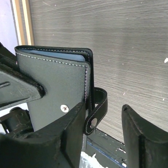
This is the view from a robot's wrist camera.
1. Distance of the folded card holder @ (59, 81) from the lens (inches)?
roughly 5.8 in
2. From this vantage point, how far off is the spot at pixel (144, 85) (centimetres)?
roughly 25.9 cm
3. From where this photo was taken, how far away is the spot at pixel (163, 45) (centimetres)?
roughly 21.8 cm
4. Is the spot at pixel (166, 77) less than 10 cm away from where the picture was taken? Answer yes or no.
no
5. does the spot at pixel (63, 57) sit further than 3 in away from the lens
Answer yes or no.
yes
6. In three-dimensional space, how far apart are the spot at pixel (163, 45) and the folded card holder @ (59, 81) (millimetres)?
roughly 165 mm
